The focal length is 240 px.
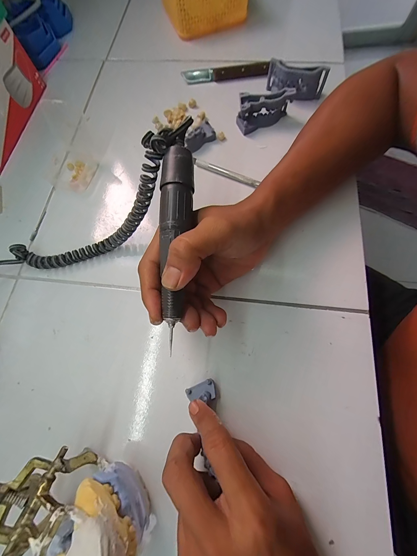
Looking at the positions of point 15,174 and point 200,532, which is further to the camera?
point 15,174

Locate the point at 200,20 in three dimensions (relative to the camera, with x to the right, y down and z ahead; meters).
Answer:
(-0.013, -0.415, 0.395)

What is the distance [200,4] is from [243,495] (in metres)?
0.602

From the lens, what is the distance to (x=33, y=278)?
0.293 metres

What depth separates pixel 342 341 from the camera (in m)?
0.250

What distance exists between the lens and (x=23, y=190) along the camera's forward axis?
335 mm

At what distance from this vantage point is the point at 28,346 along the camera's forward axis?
26.6 centimetres

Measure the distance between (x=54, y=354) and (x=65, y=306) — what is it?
0.172 ft

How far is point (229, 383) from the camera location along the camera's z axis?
243 mm

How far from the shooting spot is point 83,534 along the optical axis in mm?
152

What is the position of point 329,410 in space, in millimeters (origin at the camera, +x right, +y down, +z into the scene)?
(113, 124, 230)

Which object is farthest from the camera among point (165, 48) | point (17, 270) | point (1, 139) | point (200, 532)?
point (165, 48)

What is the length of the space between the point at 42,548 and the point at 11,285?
248 mm

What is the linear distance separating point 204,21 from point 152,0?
149 mm

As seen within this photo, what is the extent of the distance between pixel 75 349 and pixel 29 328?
6.2cm

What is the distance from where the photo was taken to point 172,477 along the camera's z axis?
0.529 feet

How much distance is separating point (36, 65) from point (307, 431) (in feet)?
2.079

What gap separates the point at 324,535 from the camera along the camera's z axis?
20.1cm

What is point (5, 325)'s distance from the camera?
0.276 m

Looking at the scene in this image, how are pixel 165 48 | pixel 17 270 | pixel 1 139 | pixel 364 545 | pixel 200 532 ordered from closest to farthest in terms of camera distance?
pixel 200 532 < pixel 364 545 < pixel 17 270 < pixel 1 139 < pixel 165 48

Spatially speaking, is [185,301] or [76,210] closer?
[185,301]

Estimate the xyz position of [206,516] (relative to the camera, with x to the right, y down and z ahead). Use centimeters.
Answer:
(-0.2, 14.6, 15.0)

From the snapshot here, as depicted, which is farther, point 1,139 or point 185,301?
point 1,139
